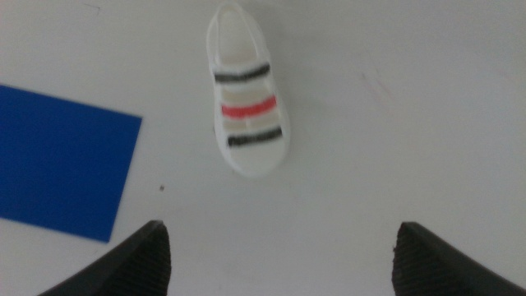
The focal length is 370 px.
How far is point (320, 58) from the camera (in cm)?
31.7
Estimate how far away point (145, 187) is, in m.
0.303
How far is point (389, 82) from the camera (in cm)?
31.7
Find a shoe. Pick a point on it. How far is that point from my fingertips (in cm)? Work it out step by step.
Where the fingertips would meet: pixel (283, 246), depth ≈ 11.9 cm
Shoe: pixel (251, 122), depth ≈ 27.9 cm
Forward = object depth − fingertip depth = 27.9 − 11.9 = 16.0 cm
Right of the fingertips ≈ -1.6 cm
Down from the fingertips ≈ -5.0 cm
Straight-line distance = √(forward² + right² + down²) = √(16.0² + (-1.6)² + (-5.0)²) = 16.8 cm
